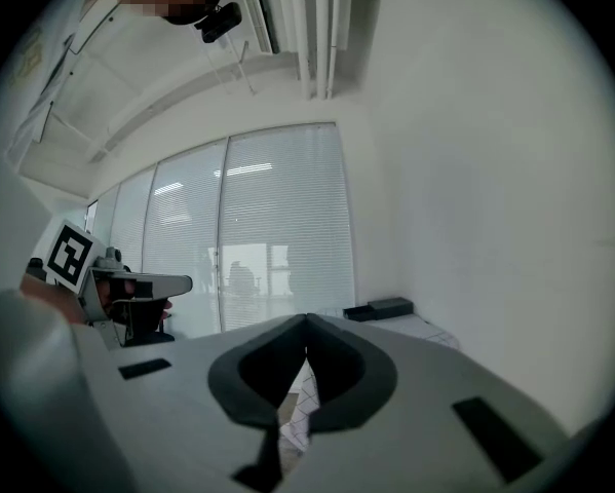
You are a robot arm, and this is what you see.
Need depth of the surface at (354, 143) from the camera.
1.147 m.
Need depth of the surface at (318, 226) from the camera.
1.131 m.
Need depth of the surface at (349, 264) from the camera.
1.094 m.
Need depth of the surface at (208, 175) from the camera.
1.223 m.
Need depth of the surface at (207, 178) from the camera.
1.221 m.
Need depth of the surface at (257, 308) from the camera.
1.105 m.
